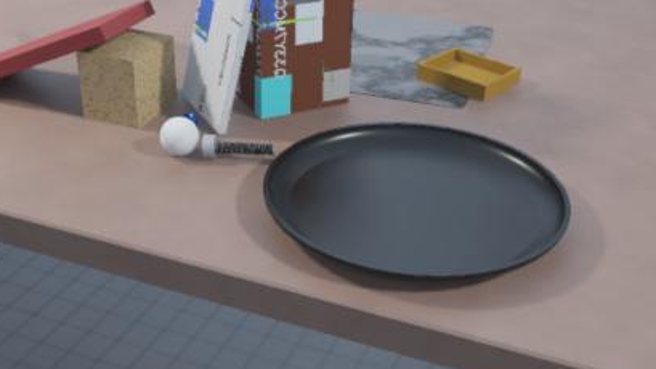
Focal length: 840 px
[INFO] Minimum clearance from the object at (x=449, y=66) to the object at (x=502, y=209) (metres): 0.102
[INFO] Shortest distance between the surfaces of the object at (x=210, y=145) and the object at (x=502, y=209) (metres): 0.014
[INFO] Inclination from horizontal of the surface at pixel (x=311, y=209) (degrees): 0
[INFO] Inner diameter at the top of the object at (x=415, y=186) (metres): 0.207
